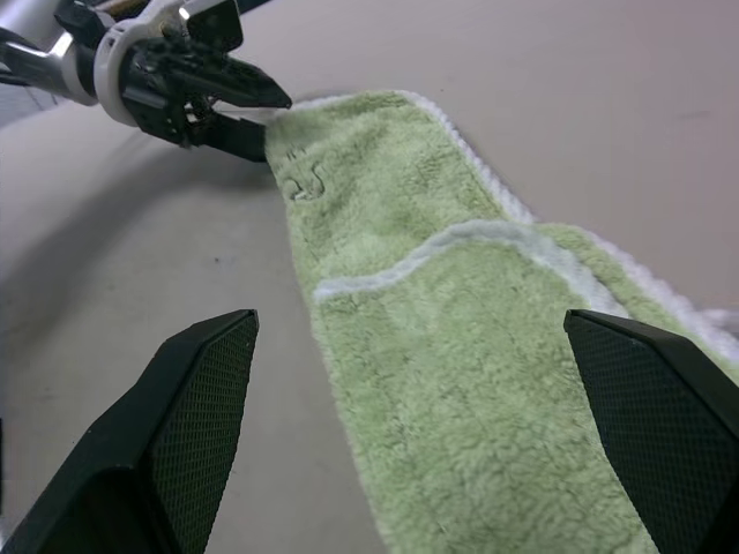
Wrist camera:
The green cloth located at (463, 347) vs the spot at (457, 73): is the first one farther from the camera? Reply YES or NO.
NO.
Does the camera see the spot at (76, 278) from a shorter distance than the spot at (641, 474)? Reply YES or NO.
NO.
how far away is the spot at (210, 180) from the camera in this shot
34 cm.
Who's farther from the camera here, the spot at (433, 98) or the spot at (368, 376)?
The spot at (433, 98).
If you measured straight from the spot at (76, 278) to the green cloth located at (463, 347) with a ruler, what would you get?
26 cm.
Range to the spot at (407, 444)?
17 cm.
